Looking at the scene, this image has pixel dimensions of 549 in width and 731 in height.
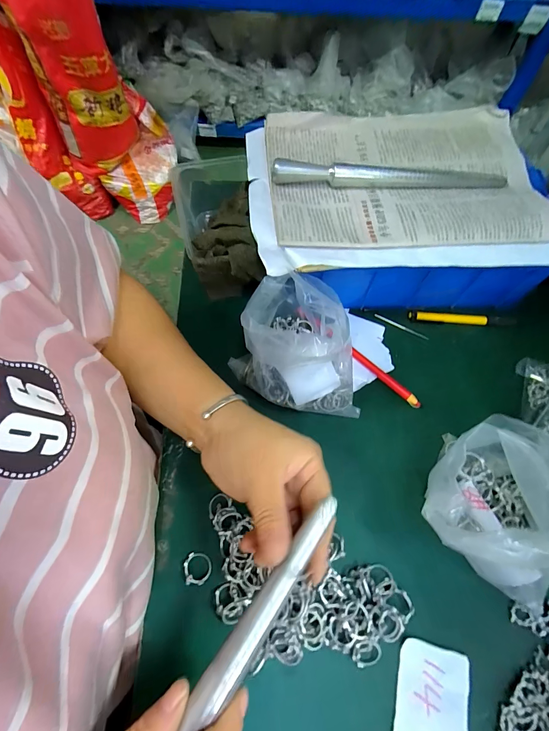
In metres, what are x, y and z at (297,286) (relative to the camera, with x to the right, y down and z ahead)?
(0.020, -0.071, 0.292)

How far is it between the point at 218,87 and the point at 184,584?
1.883 meters

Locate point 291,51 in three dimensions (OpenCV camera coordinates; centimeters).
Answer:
(7.1, -134.1, 139.9)

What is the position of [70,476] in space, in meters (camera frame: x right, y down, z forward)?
(-0.102, 0.056, 0.161)

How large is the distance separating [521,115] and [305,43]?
92.5 centimetres

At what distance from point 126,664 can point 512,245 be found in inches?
19.27

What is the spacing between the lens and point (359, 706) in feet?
0.769

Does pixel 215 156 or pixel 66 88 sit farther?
pixel 215 156

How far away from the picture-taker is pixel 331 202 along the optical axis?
324 millimetres

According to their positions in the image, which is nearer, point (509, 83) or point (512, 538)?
point (512, 538)

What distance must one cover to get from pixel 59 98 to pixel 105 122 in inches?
5.94

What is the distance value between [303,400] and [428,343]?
17.0 cm

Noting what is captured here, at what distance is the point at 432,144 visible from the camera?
347 millimetres

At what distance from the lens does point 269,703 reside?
0.235 m

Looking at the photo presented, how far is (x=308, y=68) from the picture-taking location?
1415mm

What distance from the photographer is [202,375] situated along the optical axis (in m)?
0.261

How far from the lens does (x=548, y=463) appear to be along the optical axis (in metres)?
0.225

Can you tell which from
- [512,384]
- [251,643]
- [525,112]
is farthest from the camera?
[525,112]

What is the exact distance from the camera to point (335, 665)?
9.55 inches

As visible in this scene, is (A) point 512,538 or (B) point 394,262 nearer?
(A) point 512,538

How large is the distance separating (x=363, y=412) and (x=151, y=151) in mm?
1582

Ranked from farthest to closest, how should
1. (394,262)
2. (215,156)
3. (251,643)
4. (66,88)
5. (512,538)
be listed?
1. (215,156)
2. (66,88)
3. (394,262)
4. (512,538)
5. (251,643)

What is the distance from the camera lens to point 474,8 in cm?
112.5
